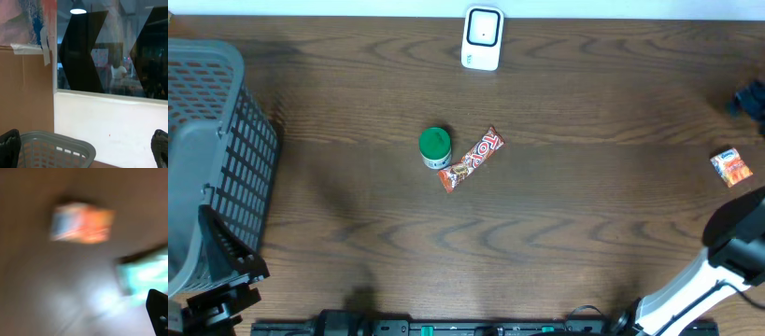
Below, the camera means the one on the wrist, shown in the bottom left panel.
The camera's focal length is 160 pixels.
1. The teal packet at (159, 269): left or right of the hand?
Right.
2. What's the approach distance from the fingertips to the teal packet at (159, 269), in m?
Roughly 0.173 m.
